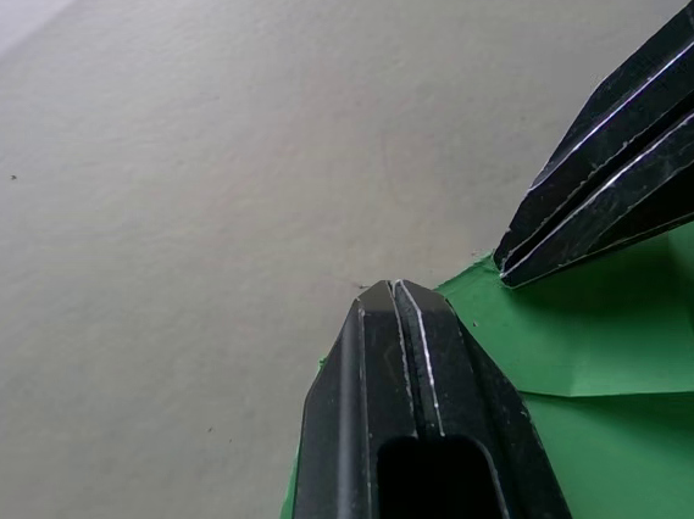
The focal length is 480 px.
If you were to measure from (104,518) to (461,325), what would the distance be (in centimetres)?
7.3

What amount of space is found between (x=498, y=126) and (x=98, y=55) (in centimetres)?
13.1

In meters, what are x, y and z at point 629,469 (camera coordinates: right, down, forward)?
(0.051, 0.038, 0.084)

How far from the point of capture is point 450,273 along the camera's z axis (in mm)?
111

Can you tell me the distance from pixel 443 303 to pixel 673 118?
0.053m

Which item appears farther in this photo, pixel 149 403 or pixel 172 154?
pixel 172 154

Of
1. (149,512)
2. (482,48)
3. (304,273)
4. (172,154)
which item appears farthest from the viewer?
(482,48)

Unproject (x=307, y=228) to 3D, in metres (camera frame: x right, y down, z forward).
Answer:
(-0.010, -0.008, 0.119)

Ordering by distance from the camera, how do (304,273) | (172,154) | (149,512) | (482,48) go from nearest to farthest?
1. (149,512)
2. (304,273)
3. (172,154)
4. (482,48)

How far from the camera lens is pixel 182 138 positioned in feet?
0.453

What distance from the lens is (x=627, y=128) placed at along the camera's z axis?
87mm

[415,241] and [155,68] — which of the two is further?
[155,68]

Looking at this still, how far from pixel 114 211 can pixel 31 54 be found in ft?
0.264

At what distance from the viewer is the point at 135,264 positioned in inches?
4.53

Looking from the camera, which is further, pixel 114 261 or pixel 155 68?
pixel 155 68

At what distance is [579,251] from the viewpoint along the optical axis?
9.1 cm

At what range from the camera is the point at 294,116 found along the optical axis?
0.142m

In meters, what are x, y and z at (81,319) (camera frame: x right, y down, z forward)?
(-0.059, 0.014, 0.108)

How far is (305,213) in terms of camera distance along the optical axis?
0.401ft

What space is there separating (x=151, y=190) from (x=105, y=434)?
6.3cm

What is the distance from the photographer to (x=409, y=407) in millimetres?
61

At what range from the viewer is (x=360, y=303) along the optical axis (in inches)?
3.34

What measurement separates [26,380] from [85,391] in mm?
13
